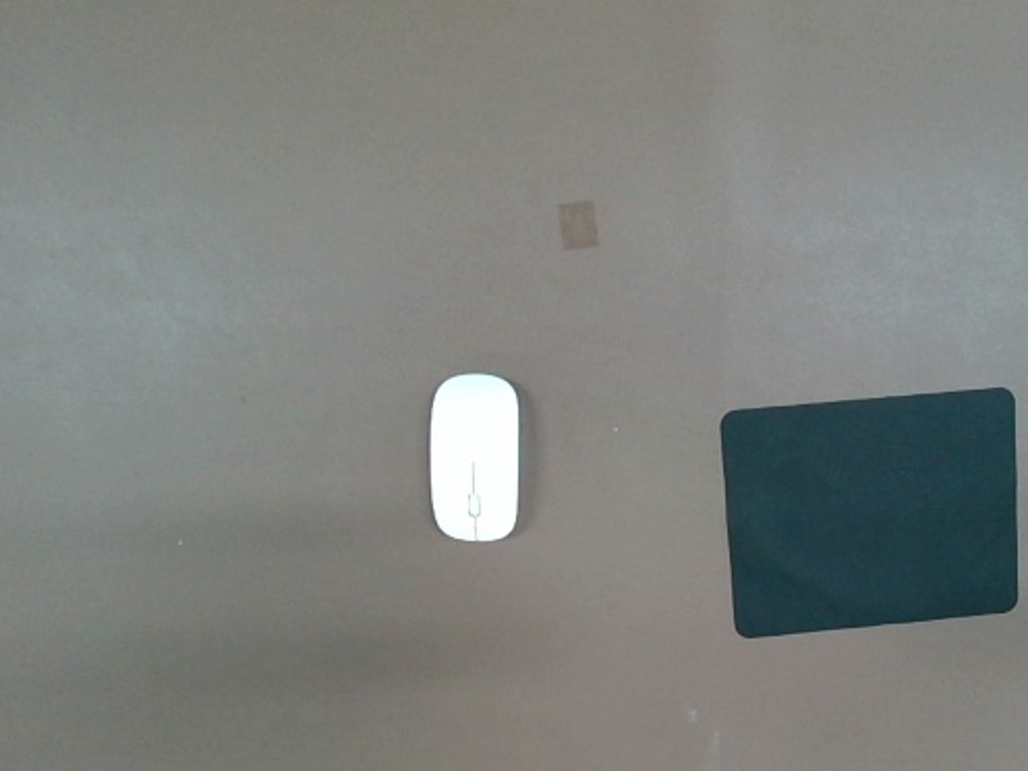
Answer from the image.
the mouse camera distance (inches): 21
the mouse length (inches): 4
